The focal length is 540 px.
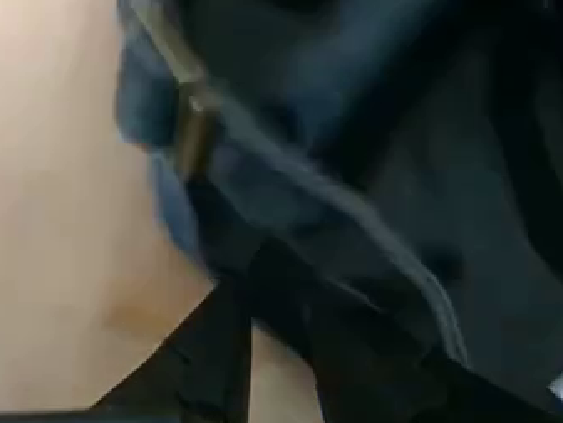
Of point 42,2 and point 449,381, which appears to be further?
point 42,2

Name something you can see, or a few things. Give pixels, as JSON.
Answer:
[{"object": "brass buckle", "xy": [193, 120]}]

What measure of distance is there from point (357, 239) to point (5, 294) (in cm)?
7.7

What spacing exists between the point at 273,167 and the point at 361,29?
0.132ft

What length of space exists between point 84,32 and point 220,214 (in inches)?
2.16

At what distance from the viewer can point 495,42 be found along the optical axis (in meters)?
0.145

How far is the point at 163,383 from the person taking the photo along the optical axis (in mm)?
63

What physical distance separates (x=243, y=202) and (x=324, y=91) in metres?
0.031

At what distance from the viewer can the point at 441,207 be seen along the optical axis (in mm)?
137

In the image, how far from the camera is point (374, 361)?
0.073 m

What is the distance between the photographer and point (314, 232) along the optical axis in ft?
0.386

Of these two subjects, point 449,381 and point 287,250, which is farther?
point 287,250

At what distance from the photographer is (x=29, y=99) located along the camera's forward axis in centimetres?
11.8

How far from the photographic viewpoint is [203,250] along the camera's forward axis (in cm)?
12.4

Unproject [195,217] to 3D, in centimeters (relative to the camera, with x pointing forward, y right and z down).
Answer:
(12.1, -2.0, 0.1)

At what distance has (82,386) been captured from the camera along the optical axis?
11.8cm

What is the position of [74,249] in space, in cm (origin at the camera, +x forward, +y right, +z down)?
(12.0, -4.7, 0.9)
